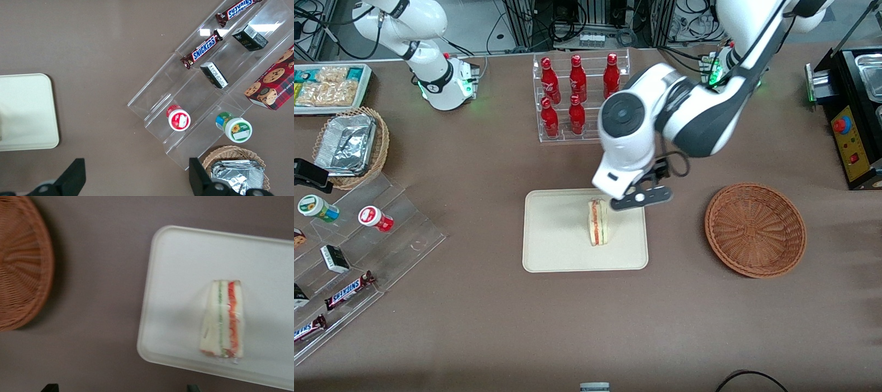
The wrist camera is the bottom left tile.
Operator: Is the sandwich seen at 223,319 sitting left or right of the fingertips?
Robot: right
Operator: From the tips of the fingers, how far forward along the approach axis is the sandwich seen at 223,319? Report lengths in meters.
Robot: 0.249
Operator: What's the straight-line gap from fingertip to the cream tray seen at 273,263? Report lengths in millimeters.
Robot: 350
